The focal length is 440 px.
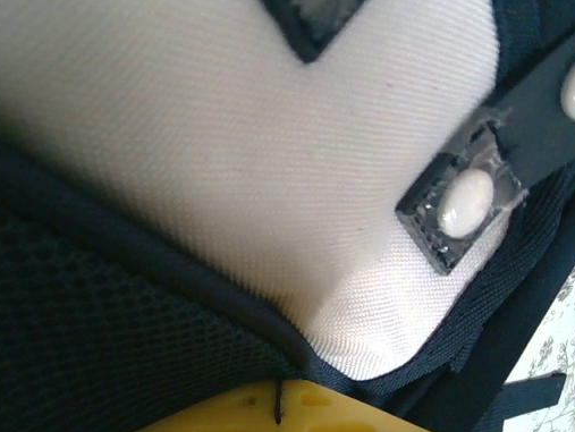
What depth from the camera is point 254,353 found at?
8.2cm

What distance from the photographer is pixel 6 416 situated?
0.189ft

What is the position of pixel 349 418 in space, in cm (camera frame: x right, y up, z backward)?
(1.0, -3.3, -7.0)

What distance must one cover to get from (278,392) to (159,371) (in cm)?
2.2

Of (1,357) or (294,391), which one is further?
(294,391)

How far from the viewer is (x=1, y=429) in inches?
2.25

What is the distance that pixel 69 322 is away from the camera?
6.2 cm

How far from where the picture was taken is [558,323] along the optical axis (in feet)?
0.993

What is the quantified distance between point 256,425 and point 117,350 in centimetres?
2.5

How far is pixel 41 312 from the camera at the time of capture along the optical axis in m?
0.060

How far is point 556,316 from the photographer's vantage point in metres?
0.300

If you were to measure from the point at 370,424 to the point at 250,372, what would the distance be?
0.025 meters

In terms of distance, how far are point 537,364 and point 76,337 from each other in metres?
0.315

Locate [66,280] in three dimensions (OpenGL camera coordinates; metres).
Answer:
(-0.031, -0.009, -0.061)

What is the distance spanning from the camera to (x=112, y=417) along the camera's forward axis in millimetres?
67

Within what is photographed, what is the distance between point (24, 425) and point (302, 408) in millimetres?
42

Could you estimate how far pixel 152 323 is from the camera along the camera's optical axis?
0.068 meters

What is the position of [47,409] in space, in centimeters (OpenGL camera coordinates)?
(-3.5, -2.8, -6.1)
